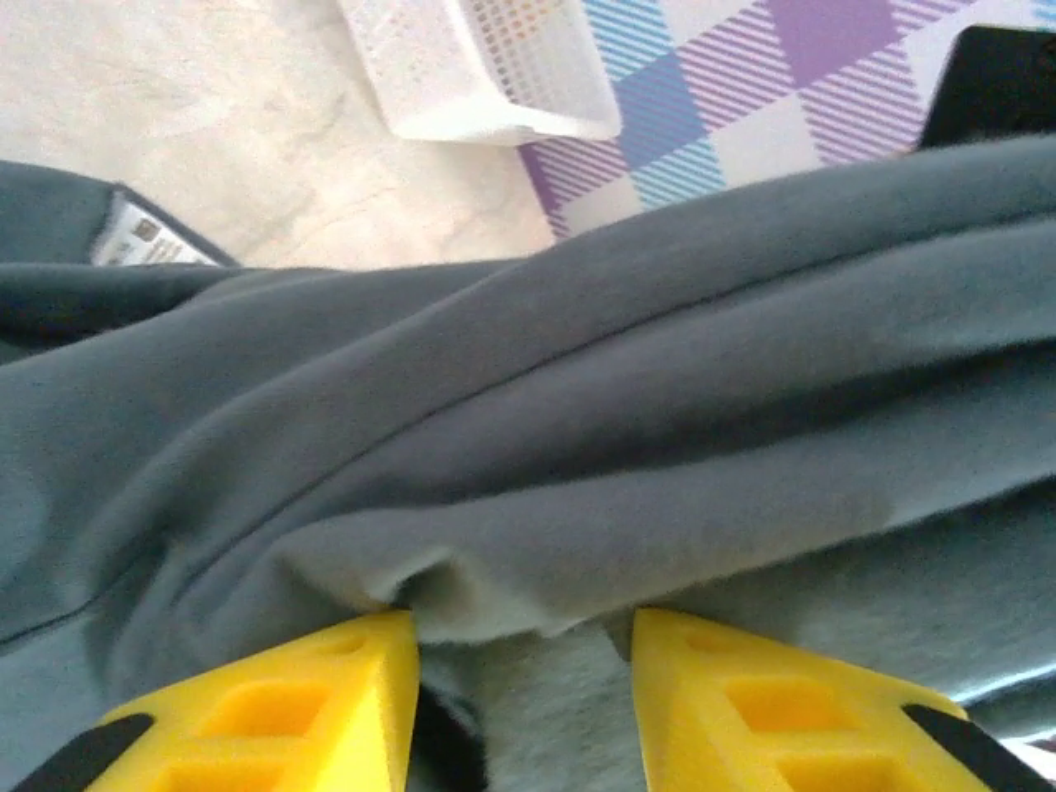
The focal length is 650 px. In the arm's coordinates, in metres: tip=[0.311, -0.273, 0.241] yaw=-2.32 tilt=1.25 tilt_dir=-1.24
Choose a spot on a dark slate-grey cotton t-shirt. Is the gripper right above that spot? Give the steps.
Dark slate-grey cotton t-shirt: pixel (660, 380)
Spot straight below the gripper: (524, 643)
Gap right in the picture ≈ -0.022 m (as if seen from straight overhead; perspective puts the point's pixel right of the landing spot)
Gap up in the picture ≈ 0.021 m
Picture right, in the arm's axes = (cos(yaw), sin(yaw)) = (cos(-2.32), sin(-2.32)) = (-0.681, -0.732)
Picture up, in the arm's axes = (-sin(yaw), cos(yaw)) = (0.732, -0.681)
Move = gap right * picture right + gap up * picture up = -0.022 * (-0.681, -0.732) + 0.021 * (0.732, -0.681) = (0.030, 0.002) m
Goal = tip + move = (0.311, -0.273) + (0.030, 0.002) = (0.341, -0.271) m
Length of the move = sqrt(0.030^2 + 0.002^2) = 0.030 m
Lined up (within 0.02 m)? 0.030 >= 0.02, so no
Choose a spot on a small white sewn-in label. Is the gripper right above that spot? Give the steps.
Small white sewn-in label: pixel (152, 245)
Spot straight below the gripper: (524, 643)
Gap right in the picture ≈ -0.011 m
Gap up in the picture ≈ 0.169 m
Picture right, in the arm's axes = (cos(yaw), sin(yaw)) = (cos(-2.32), sin(-2.32)) = (-0.681, -0.732)
Picture up, in the arm's axes = (-sin(yaw), cos(yaw)) = (0.732, -0.681)
Move = gap right * picture right + gap up * picture up = -0.011 * (-0.681, -0.732) + 0.169 * (0.732, -0.681) = (0.131, -0.107) m
Goal = tip + move = (0.311, -0.273) + (0.131, -0.107) = (0.442, -0.380) m
Length of the move = sqrt(0.131^2 + (-0.107)^2) = 0.169 m
Lined up (within 0.02 m)? 0.169 >= 0.02, so no
